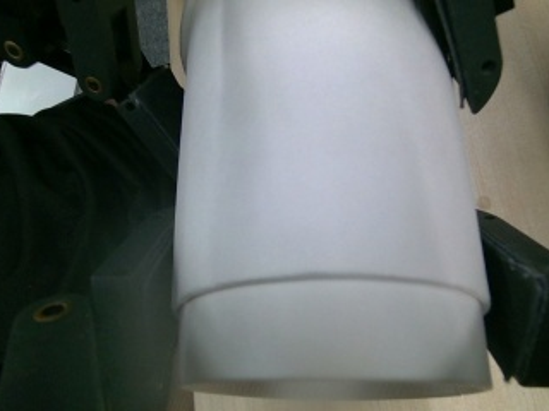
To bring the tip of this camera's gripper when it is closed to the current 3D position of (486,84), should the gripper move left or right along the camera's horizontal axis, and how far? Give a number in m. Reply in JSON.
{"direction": "right", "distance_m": 0.037}

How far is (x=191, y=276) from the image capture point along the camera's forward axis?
6.3 cm

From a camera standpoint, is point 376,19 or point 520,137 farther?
point 520,137

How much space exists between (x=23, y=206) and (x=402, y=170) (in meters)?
0.264

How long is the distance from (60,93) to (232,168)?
0.929 meters

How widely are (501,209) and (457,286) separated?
12.8 centimetres

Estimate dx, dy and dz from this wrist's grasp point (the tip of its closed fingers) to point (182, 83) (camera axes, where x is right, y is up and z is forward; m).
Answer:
(-0.067, 0.080, 0.113)

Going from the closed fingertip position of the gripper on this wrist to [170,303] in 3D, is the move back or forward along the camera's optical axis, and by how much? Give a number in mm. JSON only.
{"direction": "back", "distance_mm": 44}

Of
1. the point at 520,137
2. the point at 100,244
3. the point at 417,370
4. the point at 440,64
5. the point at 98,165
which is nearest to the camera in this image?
the point at 417,370

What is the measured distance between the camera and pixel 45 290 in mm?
233

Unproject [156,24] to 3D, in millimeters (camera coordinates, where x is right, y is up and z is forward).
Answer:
(-333, 515, 1064)

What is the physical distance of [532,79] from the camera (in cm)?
17.2

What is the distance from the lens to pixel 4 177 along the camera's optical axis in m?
0.265

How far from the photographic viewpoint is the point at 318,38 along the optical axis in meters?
0.066

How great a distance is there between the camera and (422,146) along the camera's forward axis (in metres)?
0.064

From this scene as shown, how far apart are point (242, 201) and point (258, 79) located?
0.074 ft

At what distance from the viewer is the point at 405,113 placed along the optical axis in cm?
6.4

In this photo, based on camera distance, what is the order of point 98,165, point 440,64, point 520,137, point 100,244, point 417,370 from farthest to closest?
1. point 98,165
2. point 100,244
3. point 520,137
4. point 440,64
5. point 417,370

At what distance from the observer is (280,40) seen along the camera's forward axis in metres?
0.066

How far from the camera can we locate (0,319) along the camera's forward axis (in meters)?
0.223

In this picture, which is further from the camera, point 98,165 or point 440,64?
point 98,165

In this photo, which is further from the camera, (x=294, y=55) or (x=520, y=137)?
(x=520, y=137)

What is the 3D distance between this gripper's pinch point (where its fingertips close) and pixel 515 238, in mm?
53

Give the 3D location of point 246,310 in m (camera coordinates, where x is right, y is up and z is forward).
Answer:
(-0.004, -0.016, 0.055)

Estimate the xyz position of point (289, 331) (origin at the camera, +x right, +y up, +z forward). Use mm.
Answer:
(2, -18, 53)
